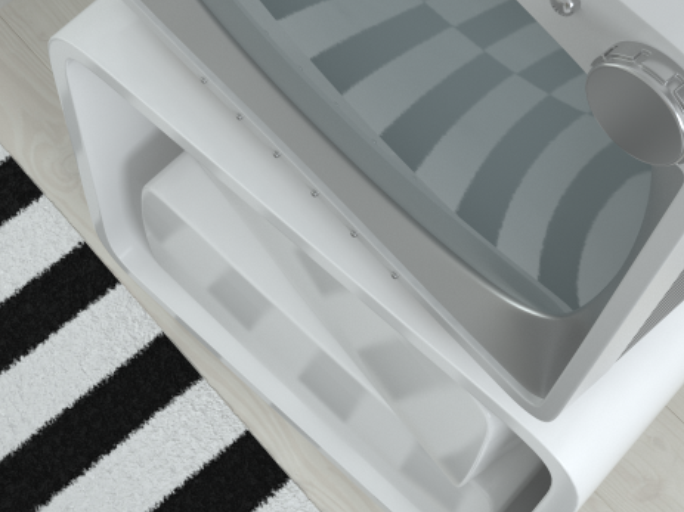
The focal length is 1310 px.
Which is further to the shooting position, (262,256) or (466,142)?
(262,256)

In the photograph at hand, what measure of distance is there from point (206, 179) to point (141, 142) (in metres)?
0.08

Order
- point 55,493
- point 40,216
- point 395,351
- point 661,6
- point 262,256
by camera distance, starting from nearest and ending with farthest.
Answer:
point 661,6 → point 395,351 → point 262,256 → point 55,493 → point 40,216

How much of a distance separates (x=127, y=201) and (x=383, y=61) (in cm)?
57

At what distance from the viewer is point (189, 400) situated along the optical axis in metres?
1.25

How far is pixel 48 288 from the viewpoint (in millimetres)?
1288

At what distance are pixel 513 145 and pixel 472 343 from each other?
180 millimetres

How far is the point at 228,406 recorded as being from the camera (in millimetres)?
1254

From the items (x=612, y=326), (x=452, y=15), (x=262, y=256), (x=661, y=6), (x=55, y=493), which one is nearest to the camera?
(x=661, y=6)

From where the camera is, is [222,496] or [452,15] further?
[222,496]

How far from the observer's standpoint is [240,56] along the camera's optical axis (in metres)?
0.80

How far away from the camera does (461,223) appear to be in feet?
2.28

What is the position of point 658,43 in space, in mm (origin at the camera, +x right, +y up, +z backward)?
(103, 70, -437)

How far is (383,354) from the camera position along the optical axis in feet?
2.97

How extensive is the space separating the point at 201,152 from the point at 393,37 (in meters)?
0.25

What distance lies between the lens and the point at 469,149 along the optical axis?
62cm

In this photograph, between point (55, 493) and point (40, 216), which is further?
point (40, 216)

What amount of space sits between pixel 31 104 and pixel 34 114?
0.5 inches

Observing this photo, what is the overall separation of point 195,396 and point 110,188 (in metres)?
0.25

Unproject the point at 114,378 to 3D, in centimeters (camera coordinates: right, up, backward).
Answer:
(-22, -12, -126)

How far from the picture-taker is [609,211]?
578 millimetres

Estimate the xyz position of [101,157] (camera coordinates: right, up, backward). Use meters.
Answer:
(-0.19, 0.08, -1.05)

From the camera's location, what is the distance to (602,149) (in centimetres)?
55
